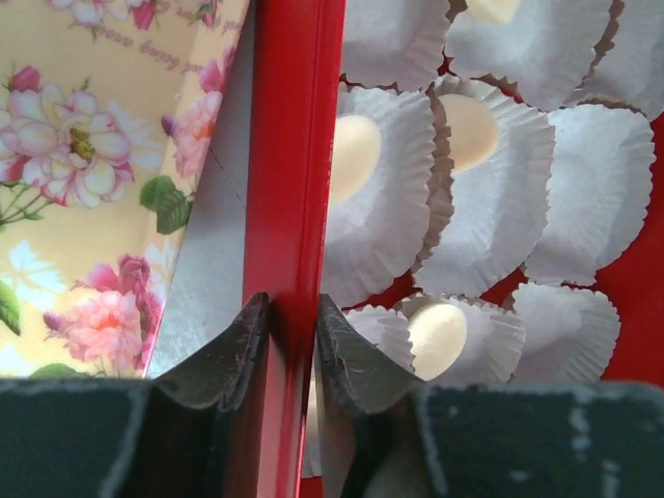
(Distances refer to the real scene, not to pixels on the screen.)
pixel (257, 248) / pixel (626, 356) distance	206 mm.
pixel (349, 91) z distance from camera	155 mm.
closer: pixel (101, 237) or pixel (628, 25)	Pixel (101, 237).
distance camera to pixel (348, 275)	182 mm.
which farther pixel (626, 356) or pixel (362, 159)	Pixel (626, 356).
